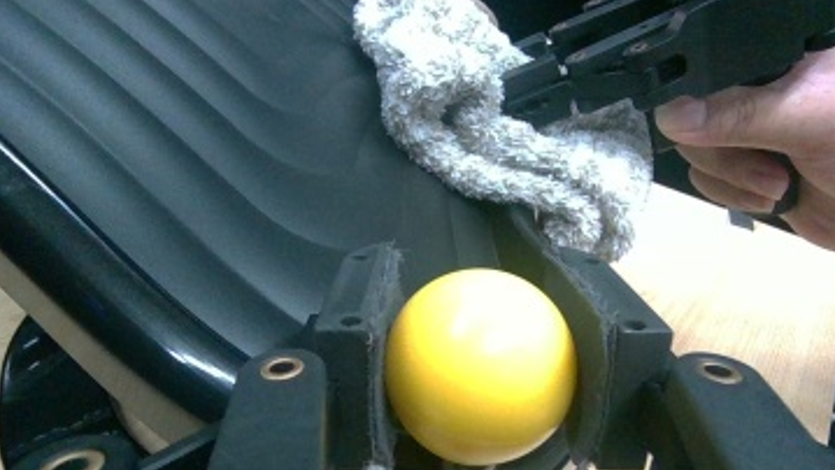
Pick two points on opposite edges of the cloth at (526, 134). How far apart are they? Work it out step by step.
Real span ~ 13.6 cm
Edges: (354, 19), (635, 208)
Apparent span = sqrt((635 - 354)**2 + (208 - 19)**2) = 339 px
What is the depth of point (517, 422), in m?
0.079
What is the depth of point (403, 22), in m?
0.192
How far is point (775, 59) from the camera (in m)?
0.158
